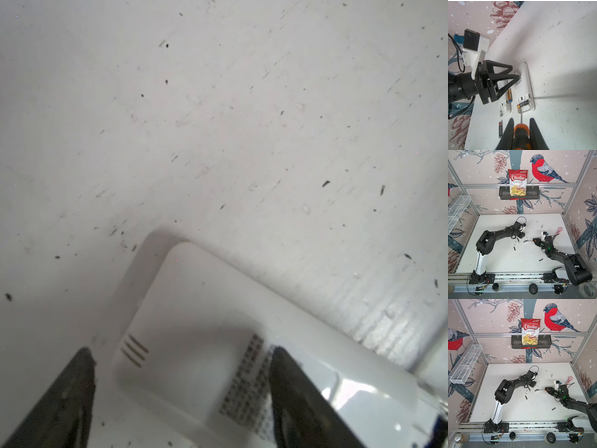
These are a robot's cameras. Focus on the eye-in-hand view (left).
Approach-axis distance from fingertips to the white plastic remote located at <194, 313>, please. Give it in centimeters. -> Roughly 1.3 cm
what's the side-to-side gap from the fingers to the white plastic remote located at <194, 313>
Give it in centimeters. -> 0.6 cm right
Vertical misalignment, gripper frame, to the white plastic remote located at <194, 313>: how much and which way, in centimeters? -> 0.6 cm up
